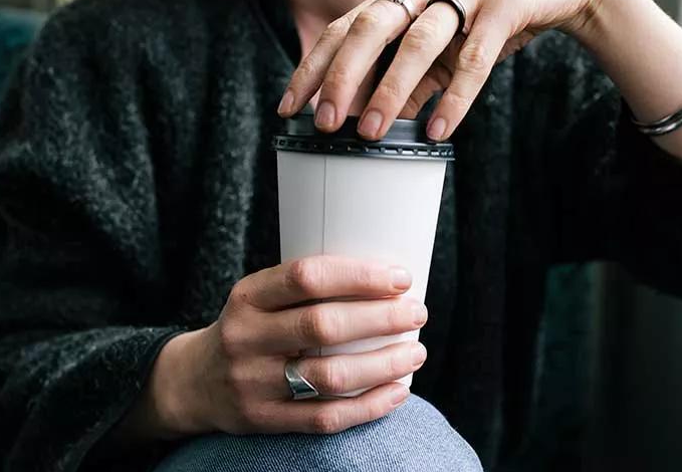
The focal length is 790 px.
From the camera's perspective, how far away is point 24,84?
80 cm

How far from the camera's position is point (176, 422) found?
0.61 m

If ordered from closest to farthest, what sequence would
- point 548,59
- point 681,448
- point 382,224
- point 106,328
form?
point 382,224 < point 106,328 < point 548,59 < point 681,448

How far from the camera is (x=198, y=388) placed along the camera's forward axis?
58cm

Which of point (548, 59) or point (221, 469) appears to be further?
point (548, 59)

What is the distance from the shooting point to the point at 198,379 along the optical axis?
58 centimetres

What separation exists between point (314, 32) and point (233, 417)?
0.46 m

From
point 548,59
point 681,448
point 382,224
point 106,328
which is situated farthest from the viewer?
point 681,448

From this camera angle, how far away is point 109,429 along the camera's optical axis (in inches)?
25.5

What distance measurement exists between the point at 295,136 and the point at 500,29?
167 mm

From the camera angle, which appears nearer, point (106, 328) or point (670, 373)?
point (106, 328)

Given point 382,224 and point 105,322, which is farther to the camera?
point 105,322

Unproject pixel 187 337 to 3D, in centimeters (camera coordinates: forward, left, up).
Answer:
(61, 12, -8)

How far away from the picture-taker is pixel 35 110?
778mm

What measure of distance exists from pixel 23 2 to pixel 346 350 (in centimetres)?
188

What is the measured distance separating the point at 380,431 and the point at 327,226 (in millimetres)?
151

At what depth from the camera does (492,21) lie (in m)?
0.53

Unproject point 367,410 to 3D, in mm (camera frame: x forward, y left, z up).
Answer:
(510, -17, -112)

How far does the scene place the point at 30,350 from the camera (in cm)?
74

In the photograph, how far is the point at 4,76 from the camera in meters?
1.15

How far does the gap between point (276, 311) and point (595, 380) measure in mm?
906

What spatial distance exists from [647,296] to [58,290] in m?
0.79

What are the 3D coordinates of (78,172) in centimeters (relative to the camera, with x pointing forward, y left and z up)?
(76, 25, 6)
